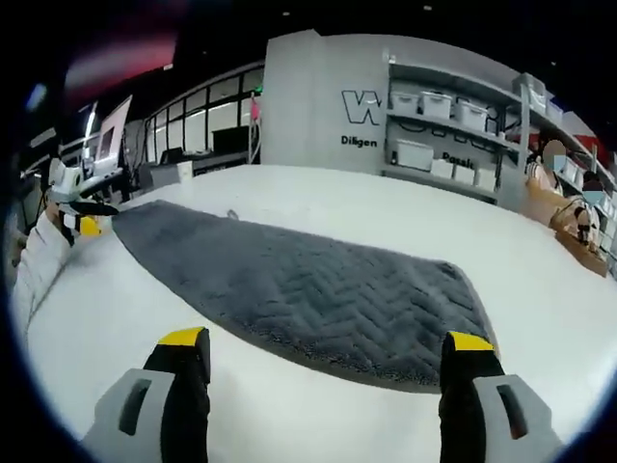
1. Can you see whether the spot at pixel (x=277, y=289) or the spot at pixel (x=313, y=131) is farther from the camera?
the spot at pixel (x=313, y=131)
2. What's the camera's distance to the spot at pixel (x=460, y=169)?
67.1 inches
3. Give the depth of the spot at pixel (x=419, y=290) relative to the camera.
7.1 inches
4. Work out how far the spot at pixel (x=313, y=131) is from the spot at pixel (x=301, y=267).
105.9 inches
